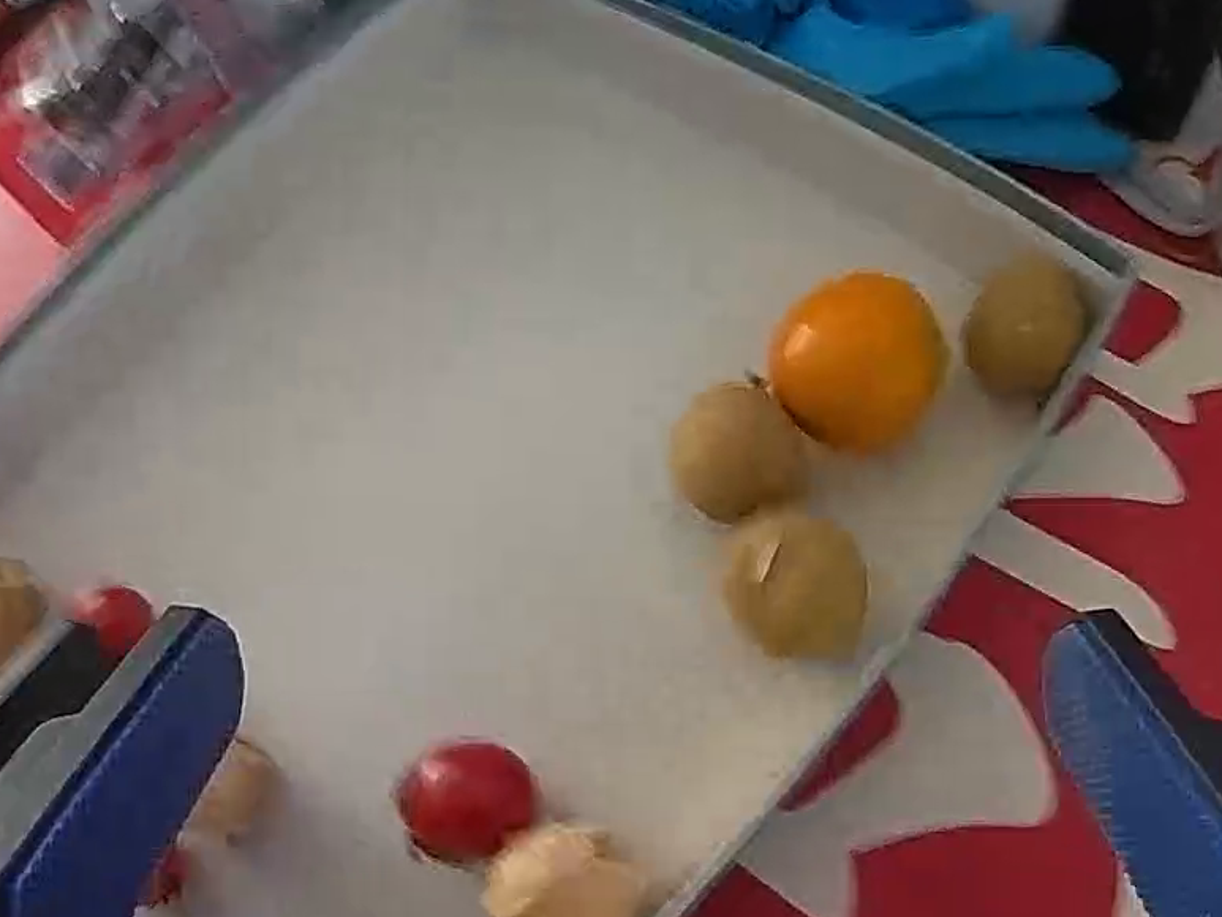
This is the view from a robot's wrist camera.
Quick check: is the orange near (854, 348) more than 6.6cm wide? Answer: No.
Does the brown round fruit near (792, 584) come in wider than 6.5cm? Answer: No.
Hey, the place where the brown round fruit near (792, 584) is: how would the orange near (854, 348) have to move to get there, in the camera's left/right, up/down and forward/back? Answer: Left 1.3cm, then down 4.2cm, then back 1.3cm.
